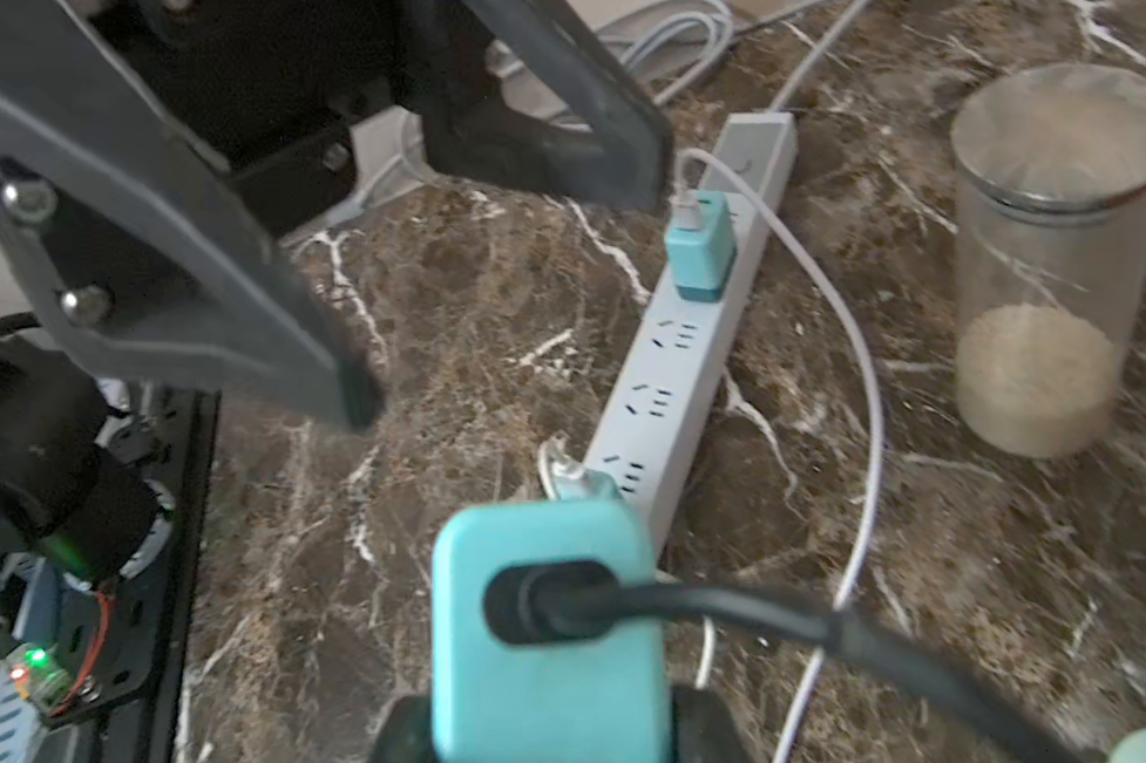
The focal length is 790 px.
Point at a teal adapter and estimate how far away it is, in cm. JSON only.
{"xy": [697, 237], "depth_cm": 41.2}
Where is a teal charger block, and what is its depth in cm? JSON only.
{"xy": [549, 715], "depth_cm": 8.3}
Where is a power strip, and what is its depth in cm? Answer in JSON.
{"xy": [673, 368], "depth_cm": 41.8}
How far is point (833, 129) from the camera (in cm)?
54.8
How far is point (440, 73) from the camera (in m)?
0.178
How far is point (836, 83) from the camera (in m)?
0.577
